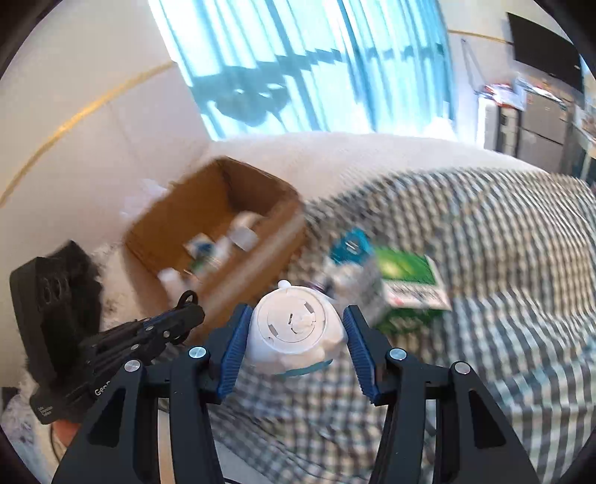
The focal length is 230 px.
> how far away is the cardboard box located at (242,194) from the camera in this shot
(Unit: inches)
about 17.3 in
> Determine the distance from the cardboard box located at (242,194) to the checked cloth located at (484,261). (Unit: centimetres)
about 43.0 cm
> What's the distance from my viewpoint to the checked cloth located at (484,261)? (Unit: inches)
about 8.9 in
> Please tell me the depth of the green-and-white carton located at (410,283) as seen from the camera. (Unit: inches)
about 8.8 in
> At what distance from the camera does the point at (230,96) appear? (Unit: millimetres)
about 868 mm
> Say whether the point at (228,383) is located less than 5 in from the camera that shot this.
yes
